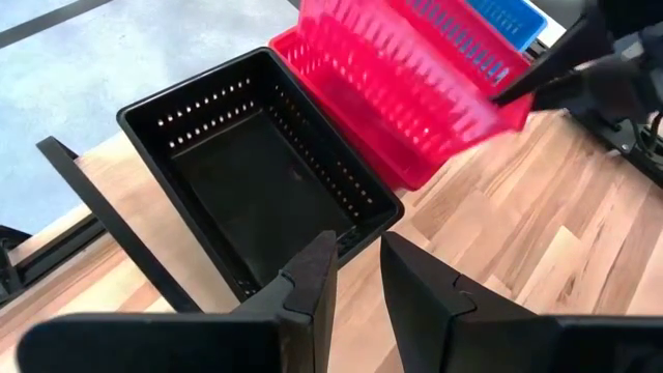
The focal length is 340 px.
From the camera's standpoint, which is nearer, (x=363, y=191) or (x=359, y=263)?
(x=363, y=191)

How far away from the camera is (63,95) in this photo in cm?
131.4

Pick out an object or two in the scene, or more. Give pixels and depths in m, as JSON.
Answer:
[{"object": "black basket", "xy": [259, 177], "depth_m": 0.261}]

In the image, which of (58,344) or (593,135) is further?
(593,135)

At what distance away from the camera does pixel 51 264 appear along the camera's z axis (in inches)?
13.42

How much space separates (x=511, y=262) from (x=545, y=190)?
144 millimetres

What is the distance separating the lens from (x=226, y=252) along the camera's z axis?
0.214 meters

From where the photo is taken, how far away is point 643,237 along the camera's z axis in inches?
20.53

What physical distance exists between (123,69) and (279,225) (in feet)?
5.024

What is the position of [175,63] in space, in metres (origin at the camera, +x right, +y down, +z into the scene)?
(-0.698, -0.554, 1.468)

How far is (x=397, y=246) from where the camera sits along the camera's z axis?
0.299ft

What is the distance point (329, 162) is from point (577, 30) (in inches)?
6.59

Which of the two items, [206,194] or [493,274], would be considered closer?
[206,194]

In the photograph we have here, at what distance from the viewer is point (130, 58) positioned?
1.433m

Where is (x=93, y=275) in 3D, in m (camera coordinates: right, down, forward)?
(-0.256, 0.091, 0.354)

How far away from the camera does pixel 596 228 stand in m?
0.510

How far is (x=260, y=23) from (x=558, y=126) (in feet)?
4.907

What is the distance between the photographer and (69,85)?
1.337 metres
